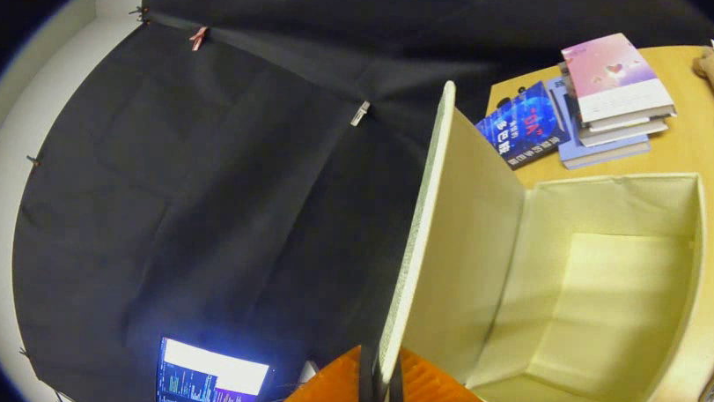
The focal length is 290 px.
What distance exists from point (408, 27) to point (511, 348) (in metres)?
0.864

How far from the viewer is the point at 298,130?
0.907 metres

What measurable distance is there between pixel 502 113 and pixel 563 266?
423 mm

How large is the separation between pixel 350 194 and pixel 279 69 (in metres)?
0.568

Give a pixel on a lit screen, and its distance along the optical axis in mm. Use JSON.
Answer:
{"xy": [208, 388], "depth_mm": 613}

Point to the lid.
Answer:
[428, 238]

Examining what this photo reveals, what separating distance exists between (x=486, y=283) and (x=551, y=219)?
15.6 cm

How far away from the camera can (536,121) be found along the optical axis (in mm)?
453

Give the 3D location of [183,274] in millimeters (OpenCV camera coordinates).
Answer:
(-534, 236, 740)

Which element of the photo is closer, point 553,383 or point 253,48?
point 553,383

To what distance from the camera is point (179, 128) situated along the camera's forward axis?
766 mm

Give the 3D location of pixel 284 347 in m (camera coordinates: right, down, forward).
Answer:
(-0.252, 0.544, 0.819)

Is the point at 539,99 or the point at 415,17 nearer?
the point at 539,99

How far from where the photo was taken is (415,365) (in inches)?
4.17

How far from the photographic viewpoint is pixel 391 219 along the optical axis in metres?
0.997

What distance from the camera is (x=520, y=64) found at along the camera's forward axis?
0.649m

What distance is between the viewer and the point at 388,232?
98.6 cm

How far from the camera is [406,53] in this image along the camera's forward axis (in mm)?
784

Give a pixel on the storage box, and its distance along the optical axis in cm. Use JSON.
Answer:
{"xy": [604, 299], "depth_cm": 25.4}

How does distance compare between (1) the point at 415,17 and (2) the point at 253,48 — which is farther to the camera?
(2) the point at 253,48

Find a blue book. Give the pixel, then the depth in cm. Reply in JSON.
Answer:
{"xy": [524, 126], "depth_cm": 48.5}
